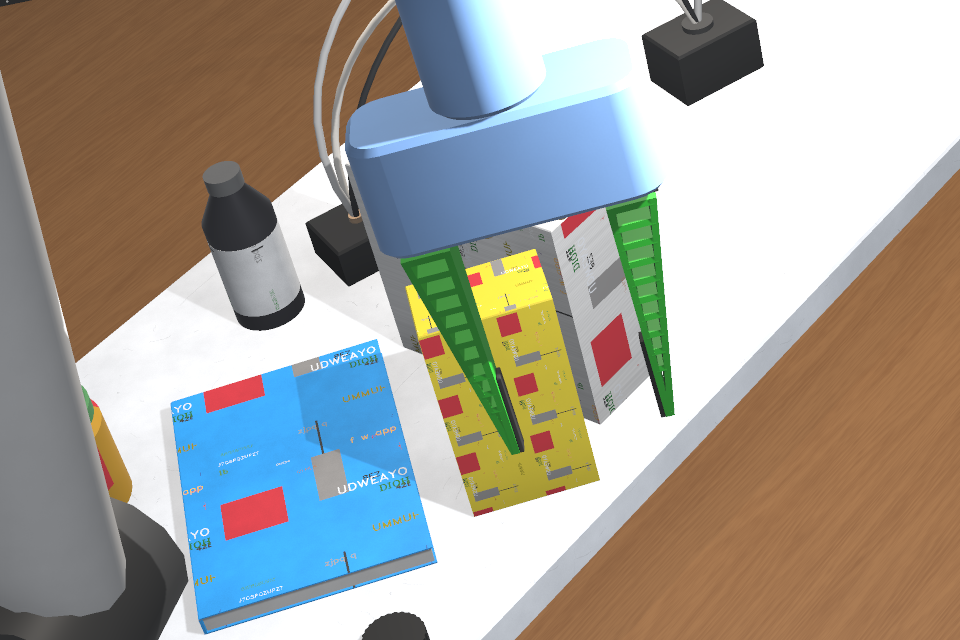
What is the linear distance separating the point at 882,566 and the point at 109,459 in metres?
1.315

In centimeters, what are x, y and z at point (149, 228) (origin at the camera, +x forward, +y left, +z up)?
(357.6, 55.0, 15.2)

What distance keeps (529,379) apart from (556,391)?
0.023 metres

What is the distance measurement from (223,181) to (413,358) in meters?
0.201

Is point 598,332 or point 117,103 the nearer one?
point 598,332

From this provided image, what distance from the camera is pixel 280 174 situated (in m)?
3.614

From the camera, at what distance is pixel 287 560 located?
1.495 metres

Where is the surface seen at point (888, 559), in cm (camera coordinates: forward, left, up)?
(263.1, -50.0, -29.3)

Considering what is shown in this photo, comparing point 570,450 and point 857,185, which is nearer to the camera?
point 570,450

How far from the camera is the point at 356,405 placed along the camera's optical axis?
1.610 meters

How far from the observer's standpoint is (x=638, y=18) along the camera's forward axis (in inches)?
77.85

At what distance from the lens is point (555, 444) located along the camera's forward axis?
148.2cm

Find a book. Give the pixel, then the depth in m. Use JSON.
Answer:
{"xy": [297, 487], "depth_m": 1.552}

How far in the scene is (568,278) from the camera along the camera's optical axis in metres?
1.476

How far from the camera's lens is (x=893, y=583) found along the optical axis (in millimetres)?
2599

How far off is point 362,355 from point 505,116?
0.744 metres

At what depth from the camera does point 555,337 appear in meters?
1.427
